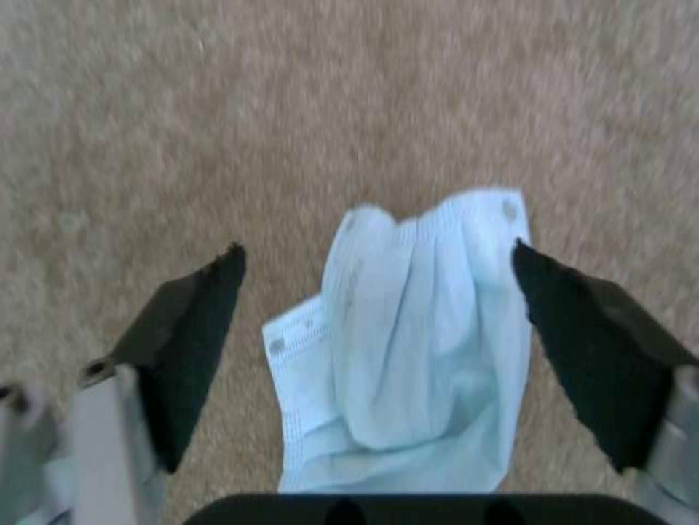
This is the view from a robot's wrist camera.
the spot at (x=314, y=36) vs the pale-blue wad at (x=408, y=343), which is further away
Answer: The spot at (x=314, y=36).
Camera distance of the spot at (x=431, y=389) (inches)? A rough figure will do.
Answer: 5in.
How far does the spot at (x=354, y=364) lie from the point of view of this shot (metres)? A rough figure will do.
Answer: 0.15m.
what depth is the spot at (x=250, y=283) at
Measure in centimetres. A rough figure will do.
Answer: 18cm.
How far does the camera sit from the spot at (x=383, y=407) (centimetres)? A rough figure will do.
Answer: 14cm.
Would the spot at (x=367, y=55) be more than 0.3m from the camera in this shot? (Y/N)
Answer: N.
